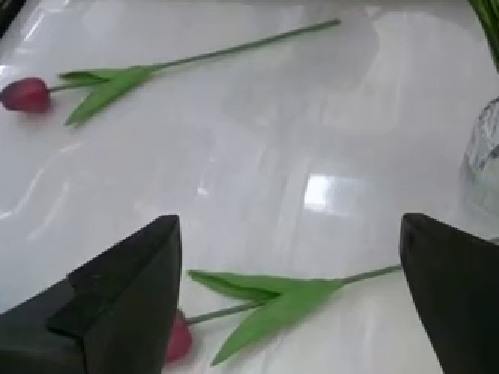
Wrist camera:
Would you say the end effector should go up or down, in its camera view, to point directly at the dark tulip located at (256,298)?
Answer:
Down.
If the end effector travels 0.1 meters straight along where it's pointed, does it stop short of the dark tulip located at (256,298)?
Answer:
Yes.
